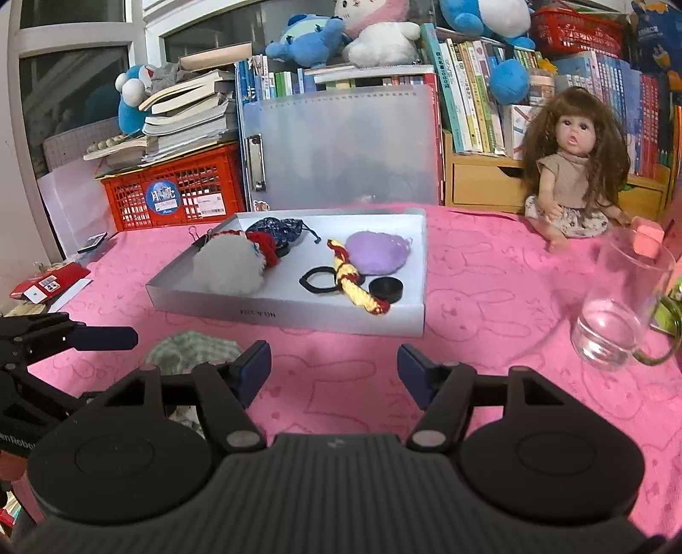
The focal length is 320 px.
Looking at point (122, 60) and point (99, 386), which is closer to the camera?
point (99, 386)

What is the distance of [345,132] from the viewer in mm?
484

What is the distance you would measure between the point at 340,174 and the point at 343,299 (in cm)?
27.4

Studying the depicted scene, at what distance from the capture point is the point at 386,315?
25.1 centimetres

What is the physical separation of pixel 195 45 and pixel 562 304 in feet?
3.291

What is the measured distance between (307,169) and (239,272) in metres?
0.268

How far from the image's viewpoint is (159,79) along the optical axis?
19.11 inches

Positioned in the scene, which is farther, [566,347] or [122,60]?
[122,60]

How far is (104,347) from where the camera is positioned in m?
0.186

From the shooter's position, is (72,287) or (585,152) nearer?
(585,152)

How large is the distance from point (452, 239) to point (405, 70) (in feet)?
0.956

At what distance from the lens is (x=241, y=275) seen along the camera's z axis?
31.8 centimetres

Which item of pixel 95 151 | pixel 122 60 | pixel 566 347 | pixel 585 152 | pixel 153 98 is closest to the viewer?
pixel 566 347

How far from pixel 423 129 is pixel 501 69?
185 millimetres

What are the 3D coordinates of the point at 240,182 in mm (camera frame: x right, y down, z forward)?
(-183, -168, 562)

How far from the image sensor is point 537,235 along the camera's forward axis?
39.4 centimetres

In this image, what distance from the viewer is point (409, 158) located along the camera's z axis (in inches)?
18.90

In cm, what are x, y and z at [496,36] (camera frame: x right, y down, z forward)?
(28.9, -42.8, 40.2)

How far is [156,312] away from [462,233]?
1.352 ft

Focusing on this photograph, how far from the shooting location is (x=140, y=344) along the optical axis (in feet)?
0.919

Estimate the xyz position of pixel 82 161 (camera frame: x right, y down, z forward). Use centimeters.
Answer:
(-58.8, -25.4, 52.3)

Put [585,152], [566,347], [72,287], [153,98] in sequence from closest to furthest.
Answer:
1. [566,347]
2. [585,152]
3. [72,287]
4. [153,98]

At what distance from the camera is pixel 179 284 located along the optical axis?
0.360m
